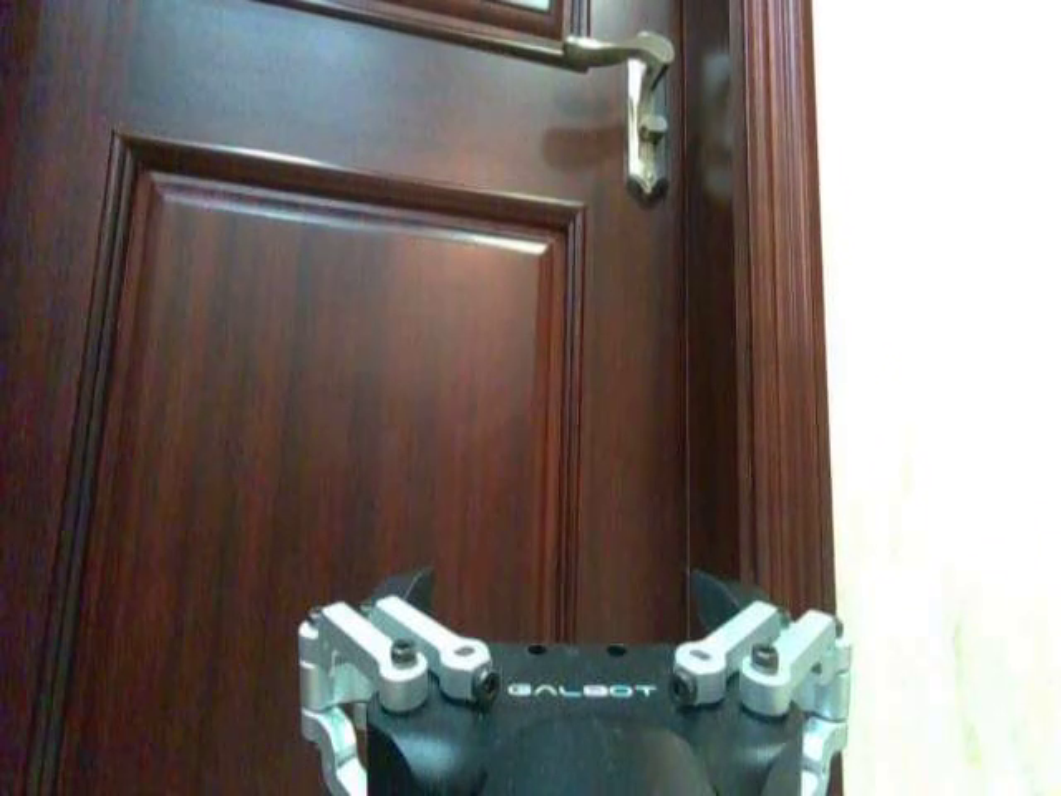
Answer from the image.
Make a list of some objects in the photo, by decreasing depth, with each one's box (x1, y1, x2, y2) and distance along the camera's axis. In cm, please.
- metal door handle: [564, 32, 675, 199]; 55.9 cm
- brown wooden door: [0, 0, 686, 793]; 50.7 cm

